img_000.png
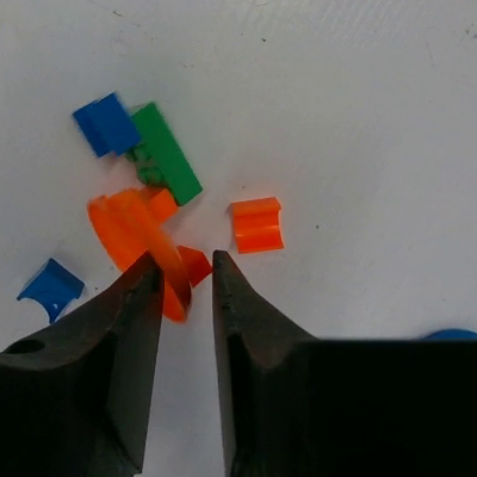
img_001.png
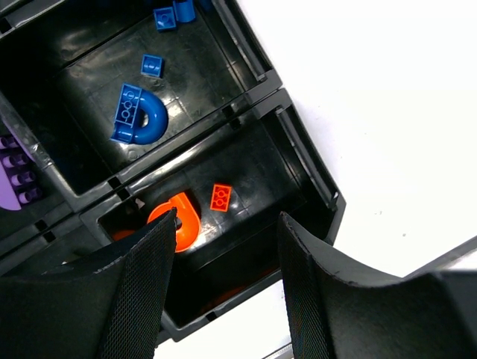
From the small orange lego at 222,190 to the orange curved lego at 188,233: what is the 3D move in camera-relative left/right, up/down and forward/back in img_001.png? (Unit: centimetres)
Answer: left by 3.1 / down by 3.8 / back by 0.4
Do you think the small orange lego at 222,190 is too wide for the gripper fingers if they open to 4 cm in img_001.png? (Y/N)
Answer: N
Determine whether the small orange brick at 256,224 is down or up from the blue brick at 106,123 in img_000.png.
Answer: down
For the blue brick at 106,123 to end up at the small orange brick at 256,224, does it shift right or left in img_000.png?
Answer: right
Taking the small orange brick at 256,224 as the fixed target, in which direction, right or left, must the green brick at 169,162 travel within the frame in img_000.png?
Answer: right
